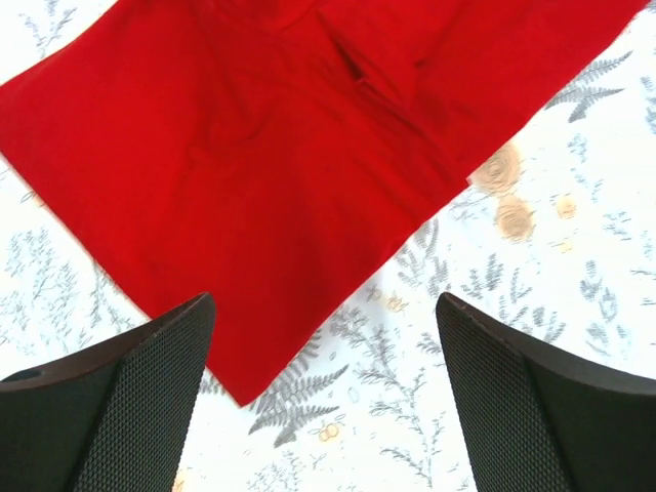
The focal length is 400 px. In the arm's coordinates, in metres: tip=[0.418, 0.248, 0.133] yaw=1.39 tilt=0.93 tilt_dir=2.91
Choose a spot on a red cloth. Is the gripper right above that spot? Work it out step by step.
Red cloth: at (247, 151)
Spot straight below the gripper: (314, 290)
Offset right in the image ≈ -0.044 m
Offset up in the image ≈ 0.089 m
Image right, in the arm's axes = (cos(yaw), sin(yaw)) = (cos(1.39), sin(1.39)) = (0.180, 0.984)
Image up, in the arm's axes = (-sin(yaw), cos(yaw)) = (-0.984, 0.180)
Move = offset right × image right + offset up × image up = -0.044 × (0.180, 0.984) + 0.089 × (-0.984, 0.180) = (-0.095, -0.027) m
New position = tip + move = (0.418, 0.248) + (-0.095, -0.027) = (0.323, 0.221) m
Distance to move = √((-0.095)² + (-0.027)²) = 0.099 m
Lined up (within 0.02 m)? 0.099 ≥ 0.02, so no
